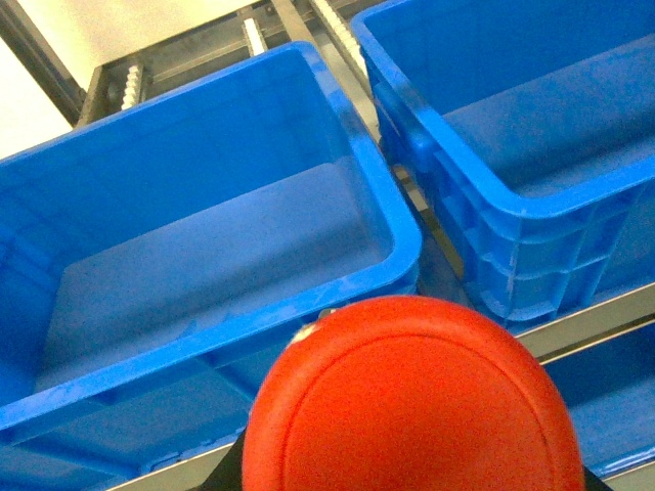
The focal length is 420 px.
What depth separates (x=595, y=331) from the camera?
340mm

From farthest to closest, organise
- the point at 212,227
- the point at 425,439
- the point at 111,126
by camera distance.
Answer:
the point at 212,227
the point at 111,126
the point at 425,439

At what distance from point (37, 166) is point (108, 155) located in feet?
0.24

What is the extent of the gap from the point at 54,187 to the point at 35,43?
51.0 cm

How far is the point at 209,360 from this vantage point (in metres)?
0.24

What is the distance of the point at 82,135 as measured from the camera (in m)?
0.43

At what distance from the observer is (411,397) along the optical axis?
0.07 metres

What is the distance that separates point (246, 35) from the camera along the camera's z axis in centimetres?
90.8

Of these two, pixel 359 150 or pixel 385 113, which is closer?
pixel 359 150

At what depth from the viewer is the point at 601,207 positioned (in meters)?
0.23

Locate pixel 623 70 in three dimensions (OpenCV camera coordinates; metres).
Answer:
(0.354, -0.234, 0.505)

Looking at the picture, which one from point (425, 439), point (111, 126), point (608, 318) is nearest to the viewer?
point (425, 439)

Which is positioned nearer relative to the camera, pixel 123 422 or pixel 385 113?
pixel 123 422

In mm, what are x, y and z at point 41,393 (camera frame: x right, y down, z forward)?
(-163, 75, 227)

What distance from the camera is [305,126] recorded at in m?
0.48

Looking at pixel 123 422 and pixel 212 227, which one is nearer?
pixel 123 422

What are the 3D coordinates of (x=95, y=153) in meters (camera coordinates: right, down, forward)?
(-0.261, -0.114, 0.445)

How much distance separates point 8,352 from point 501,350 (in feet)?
1.71

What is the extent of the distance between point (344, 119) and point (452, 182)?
0.10 metres

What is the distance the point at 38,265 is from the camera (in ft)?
1.66

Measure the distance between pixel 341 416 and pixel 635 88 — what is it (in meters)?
0.59

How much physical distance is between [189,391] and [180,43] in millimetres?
938

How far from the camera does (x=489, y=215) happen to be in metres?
0.26
